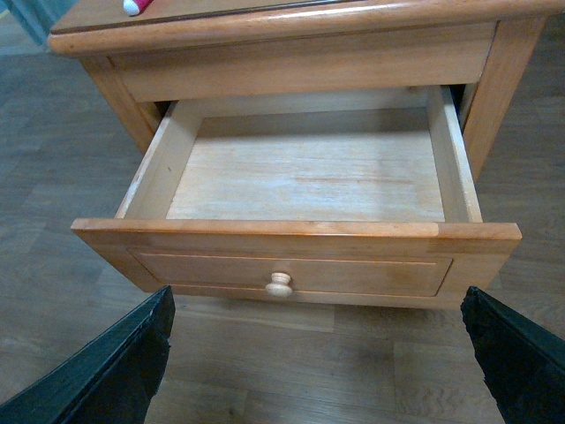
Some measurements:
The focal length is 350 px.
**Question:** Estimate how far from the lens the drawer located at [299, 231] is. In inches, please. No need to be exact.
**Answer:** Around 11 inches.

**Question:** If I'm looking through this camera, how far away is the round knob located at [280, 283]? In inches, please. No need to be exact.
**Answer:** 13 inches or so.

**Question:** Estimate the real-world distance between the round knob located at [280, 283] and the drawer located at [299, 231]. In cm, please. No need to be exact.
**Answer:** Just about 8 centimeters.

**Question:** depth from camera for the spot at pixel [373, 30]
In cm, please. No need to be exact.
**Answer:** 32 centimeters, roughly.

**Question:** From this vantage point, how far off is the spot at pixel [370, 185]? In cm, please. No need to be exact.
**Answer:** 43 centimeters or so.

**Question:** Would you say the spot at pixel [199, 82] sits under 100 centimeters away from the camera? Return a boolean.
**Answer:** true

